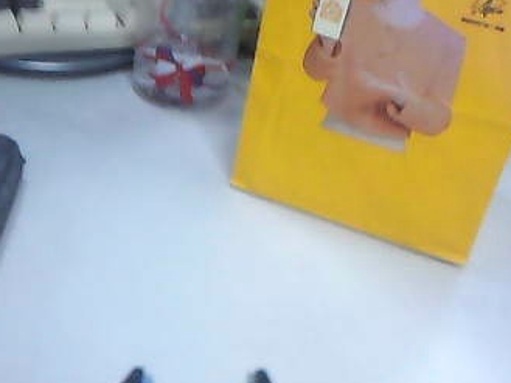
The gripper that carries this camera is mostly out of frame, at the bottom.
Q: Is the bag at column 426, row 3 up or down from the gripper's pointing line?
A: The gripper should go down.
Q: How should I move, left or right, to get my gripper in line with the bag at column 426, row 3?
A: My answer: right.
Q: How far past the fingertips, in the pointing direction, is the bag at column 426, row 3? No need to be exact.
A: About 28 centimetres.
